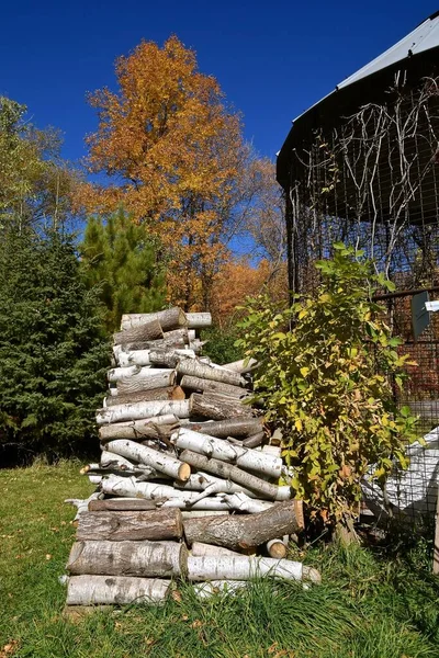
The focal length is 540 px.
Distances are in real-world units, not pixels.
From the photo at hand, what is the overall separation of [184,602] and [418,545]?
5.13ft

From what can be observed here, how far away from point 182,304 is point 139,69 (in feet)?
24.3

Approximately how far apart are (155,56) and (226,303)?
8.86 metres

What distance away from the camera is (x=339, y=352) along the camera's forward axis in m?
3.65

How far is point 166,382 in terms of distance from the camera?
15.0ft

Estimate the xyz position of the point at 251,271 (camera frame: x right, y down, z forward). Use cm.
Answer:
(136, -242, 2267)

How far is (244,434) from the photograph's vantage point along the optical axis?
4062 millimetres

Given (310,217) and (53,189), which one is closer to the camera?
(310,217)

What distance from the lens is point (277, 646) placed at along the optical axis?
274 cm

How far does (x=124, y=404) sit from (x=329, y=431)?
6.05 ft

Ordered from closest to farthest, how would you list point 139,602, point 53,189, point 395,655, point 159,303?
point 395,655 → point 139,602 → point 159,303 → point 53,189

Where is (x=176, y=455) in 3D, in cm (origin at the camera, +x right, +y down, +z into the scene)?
(-32, 93, 396)

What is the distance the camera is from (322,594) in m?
3.04

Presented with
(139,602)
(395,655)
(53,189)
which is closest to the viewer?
(395,655)

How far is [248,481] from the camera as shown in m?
3.71

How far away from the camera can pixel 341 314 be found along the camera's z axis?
3.62 meters

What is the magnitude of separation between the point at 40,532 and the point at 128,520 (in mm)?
2286

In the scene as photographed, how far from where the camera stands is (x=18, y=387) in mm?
8742

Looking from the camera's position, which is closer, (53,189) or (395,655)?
(395,655)

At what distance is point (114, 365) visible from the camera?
564cm

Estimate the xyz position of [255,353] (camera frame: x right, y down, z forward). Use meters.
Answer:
(0.28, 0.19, 4.23)

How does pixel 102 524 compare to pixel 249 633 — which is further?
pixel 102 524

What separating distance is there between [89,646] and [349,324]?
2.45 meters
